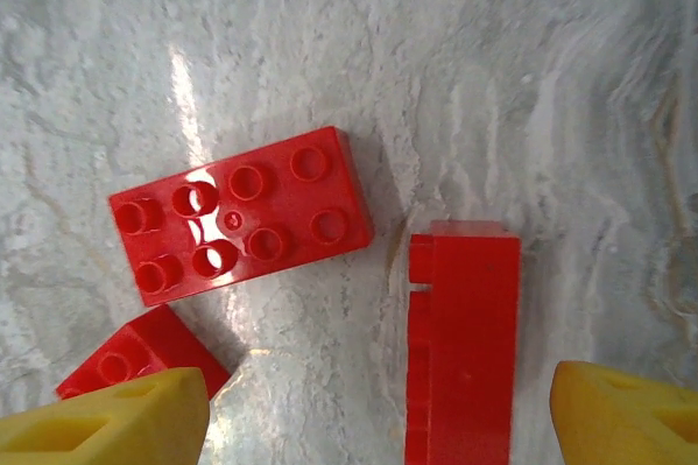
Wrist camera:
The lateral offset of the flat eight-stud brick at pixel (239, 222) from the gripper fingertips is four centimetres to the left.
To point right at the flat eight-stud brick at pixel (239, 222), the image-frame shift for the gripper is up.
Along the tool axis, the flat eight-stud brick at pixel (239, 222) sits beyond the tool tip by three centimetres.
